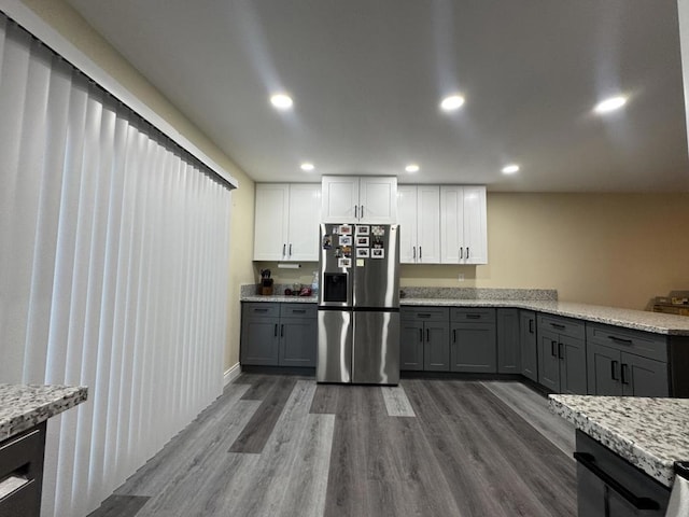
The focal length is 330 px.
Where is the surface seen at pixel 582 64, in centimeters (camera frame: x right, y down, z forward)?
(139, -113, 191)

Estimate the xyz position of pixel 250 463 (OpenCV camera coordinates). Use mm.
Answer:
(-599, 1304, 2086)

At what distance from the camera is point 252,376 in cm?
392

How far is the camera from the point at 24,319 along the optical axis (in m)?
1.30

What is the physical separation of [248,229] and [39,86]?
2.87 m

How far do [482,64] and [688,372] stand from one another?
7.55 feet

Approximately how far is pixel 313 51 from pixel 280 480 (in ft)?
8.11

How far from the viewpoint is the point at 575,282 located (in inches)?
181

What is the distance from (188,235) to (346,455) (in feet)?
6.42

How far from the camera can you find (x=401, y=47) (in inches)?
71.0

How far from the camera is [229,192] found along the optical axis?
3279mm

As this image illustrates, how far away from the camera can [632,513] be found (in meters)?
0.65

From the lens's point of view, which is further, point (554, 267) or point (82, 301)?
point (554, 267)

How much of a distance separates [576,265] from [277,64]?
469cm

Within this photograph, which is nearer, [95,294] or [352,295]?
[95,294]

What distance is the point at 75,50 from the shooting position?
4.72 ft

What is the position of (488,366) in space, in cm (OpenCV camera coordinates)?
(171, 129, 391)

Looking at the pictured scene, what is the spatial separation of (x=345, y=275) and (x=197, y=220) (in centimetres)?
171

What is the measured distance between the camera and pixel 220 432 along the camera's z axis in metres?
2.48

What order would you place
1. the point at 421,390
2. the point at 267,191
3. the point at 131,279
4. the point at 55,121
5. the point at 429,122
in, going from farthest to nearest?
the point at 267,191, the point at 421,390, the point at 429,122, the point at 131,279, the point at 55,121

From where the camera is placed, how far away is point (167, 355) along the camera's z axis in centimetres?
229

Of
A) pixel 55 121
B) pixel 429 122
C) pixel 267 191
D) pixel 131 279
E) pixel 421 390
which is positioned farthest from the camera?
pixel 267 191

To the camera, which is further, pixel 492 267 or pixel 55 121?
pixel 492 267
